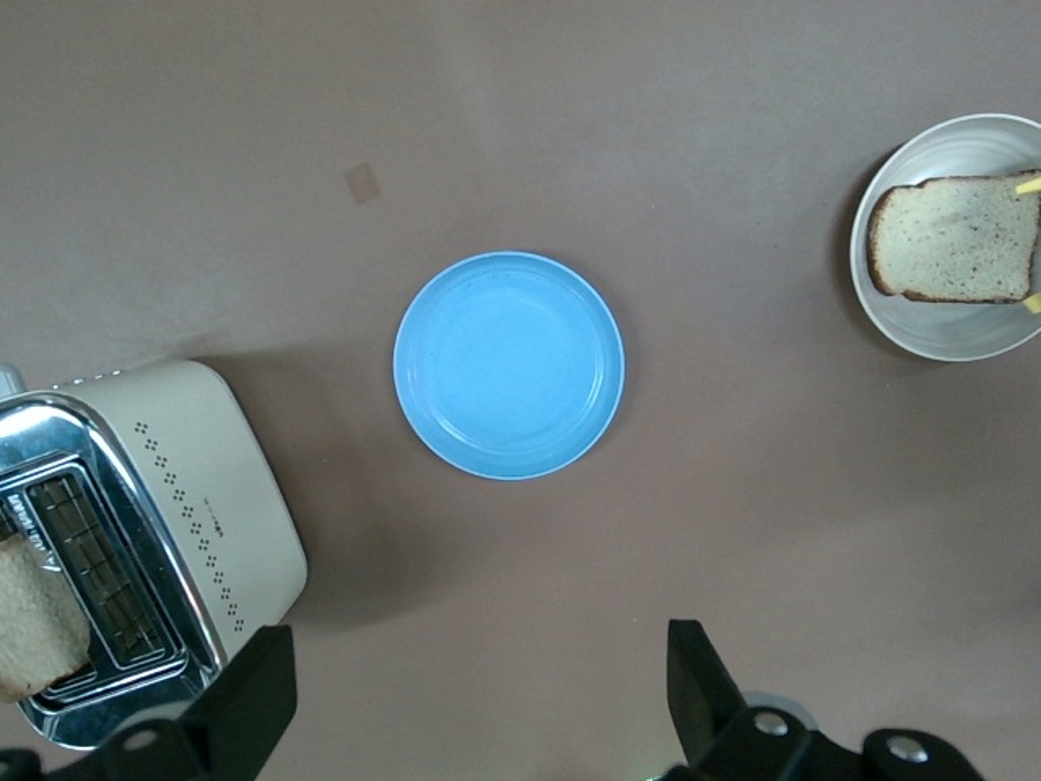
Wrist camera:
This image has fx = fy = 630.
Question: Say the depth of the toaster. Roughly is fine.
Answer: 41 cm, roughly.

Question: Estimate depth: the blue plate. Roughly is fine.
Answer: 55 cm or so.

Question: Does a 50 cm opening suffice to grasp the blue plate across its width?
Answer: yes

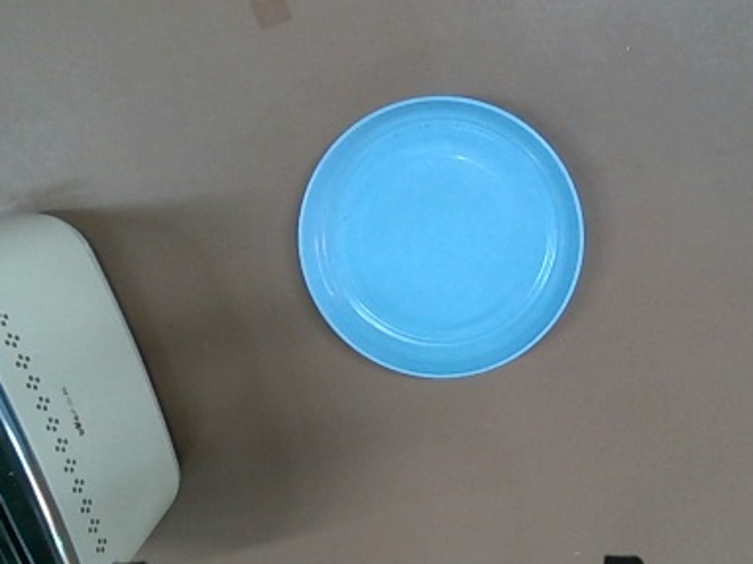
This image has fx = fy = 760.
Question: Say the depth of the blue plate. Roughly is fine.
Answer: 54 cm, roughly.

